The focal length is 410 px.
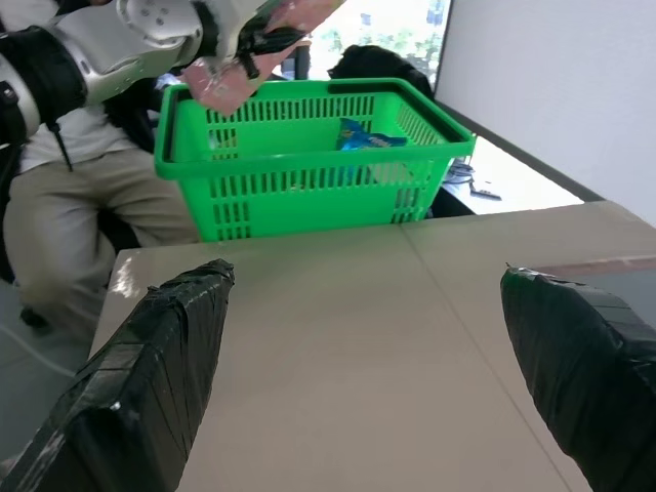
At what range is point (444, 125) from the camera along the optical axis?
22.97 inches

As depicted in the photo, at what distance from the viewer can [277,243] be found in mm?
502

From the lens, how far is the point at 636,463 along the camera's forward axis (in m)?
0.07

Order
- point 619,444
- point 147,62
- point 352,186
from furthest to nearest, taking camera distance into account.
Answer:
point 352,186 → point 147,62 → point 619,444

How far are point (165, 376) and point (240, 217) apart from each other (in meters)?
0.45

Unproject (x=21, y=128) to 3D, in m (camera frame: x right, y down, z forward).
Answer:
(-0.201, -0.079, 0.266)

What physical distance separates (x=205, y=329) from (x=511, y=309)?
0.07 m

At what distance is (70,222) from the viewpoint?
88.5 cm

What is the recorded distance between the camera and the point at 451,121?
570 mm

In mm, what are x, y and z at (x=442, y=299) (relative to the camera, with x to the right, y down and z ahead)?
(132, 59, 446)

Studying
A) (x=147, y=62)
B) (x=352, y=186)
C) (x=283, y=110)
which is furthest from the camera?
(x=283, y=110)

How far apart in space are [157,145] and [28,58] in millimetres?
186

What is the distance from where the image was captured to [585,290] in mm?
76

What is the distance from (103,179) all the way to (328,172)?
650 millimetres

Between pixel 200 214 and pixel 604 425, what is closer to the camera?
pixel 604 425

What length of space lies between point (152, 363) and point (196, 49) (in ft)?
1.11

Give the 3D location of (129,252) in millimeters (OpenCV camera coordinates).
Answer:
(-239, 8, 499)

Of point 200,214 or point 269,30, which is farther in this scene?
point 200,214

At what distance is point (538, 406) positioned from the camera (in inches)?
3.40

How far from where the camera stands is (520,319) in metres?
0.09

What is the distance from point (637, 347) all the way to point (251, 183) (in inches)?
17.38

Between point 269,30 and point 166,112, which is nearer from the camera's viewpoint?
point 269,30

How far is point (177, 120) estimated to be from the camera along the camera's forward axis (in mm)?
579
